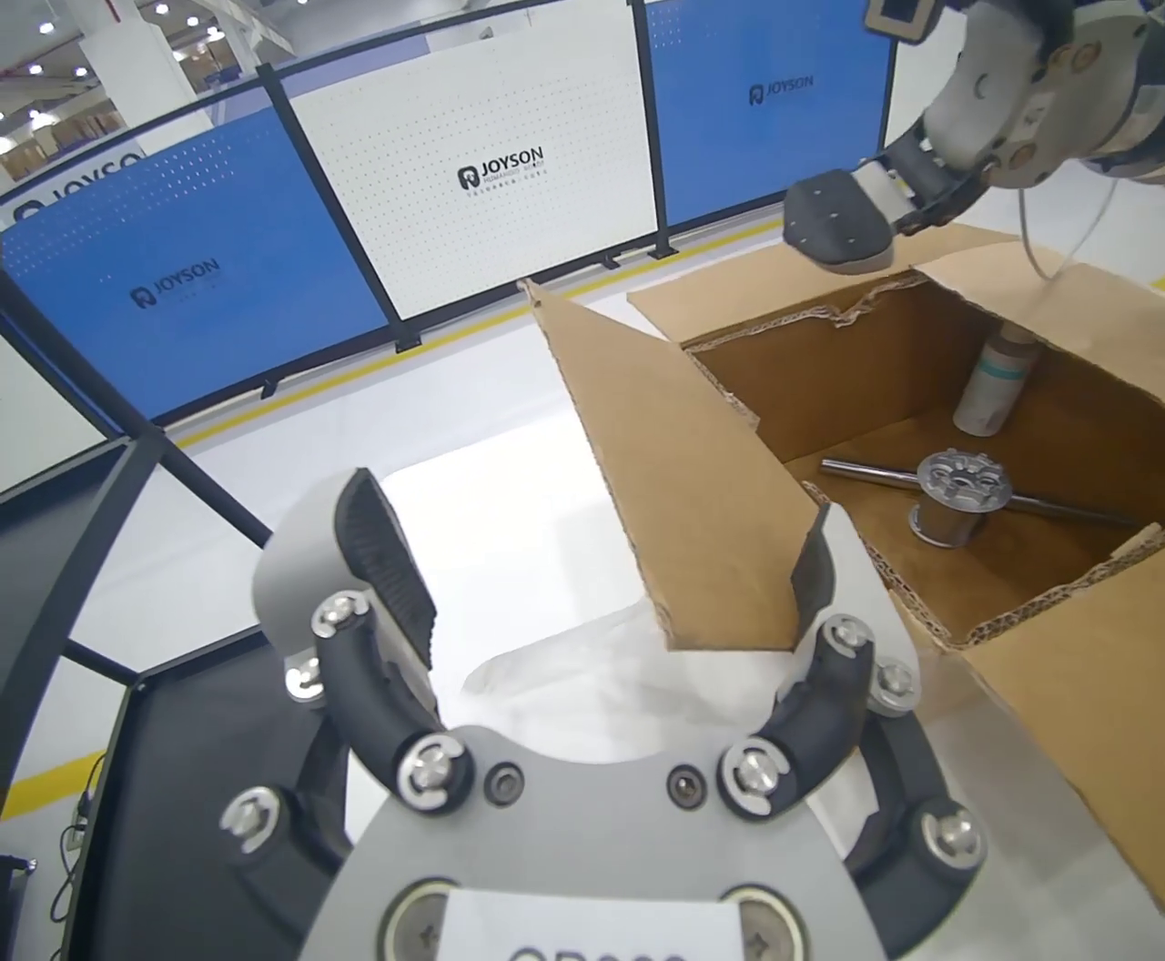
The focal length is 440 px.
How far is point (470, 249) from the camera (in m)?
2.09
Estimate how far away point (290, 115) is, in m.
1.55
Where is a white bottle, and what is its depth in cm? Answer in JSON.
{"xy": [992, 390], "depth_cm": 34.1}
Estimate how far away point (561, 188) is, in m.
2.07
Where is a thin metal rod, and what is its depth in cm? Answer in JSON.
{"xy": [1054, 508], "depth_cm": 30.8}
